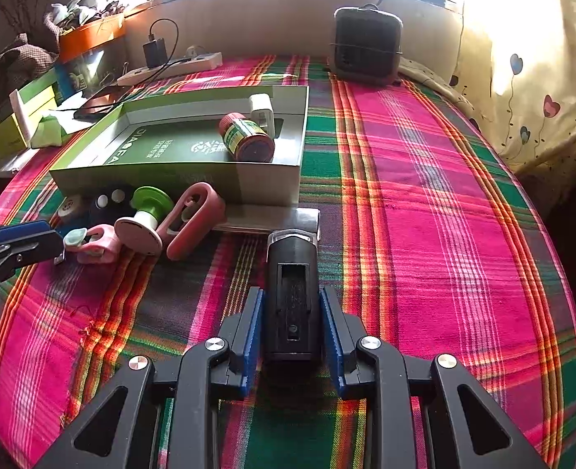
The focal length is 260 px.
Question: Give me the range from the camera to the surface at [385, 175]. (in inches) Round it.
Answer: About 8 in from the camera.

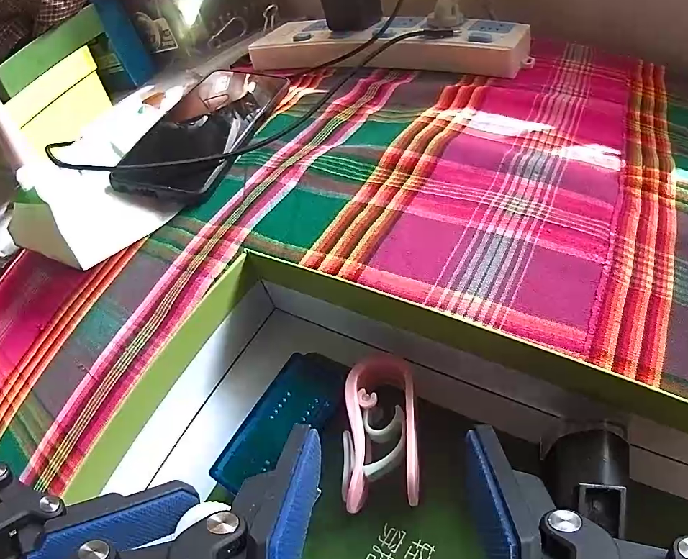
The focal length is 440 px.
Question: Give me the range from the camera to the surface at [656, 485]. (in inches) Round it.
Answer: About 4 in from the camera.

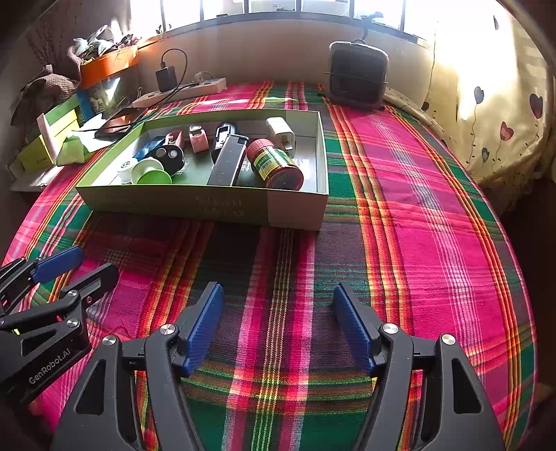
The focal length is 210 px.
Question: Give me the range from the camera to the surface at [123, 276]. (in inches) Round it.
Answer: About 5 in from the camera.

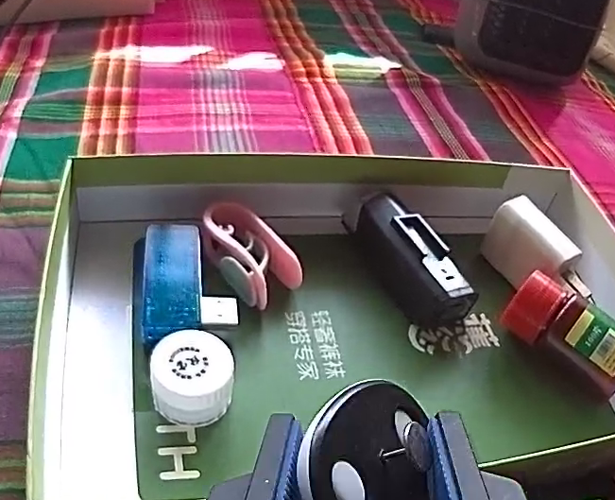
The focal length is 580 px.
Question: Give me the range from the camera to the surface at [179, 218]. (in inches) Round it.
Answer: About 10 in from the camera.

